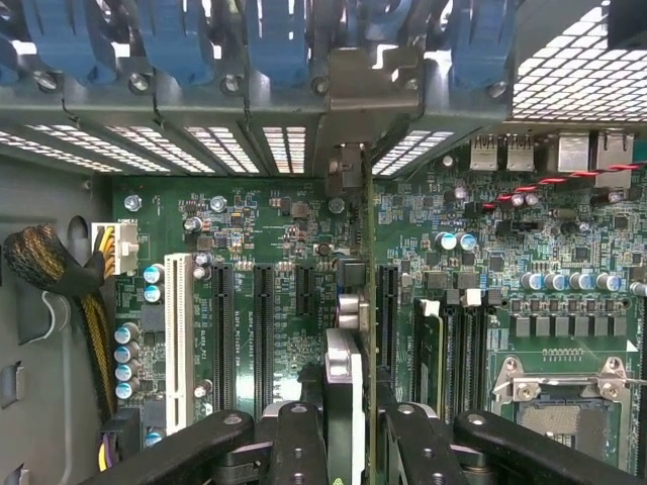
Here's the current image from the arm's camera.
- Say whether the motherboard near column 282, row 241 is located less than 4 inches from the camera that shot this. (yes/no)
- No
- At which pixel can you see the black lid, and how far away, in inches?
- I don't see the black lid anywhere in the frame.
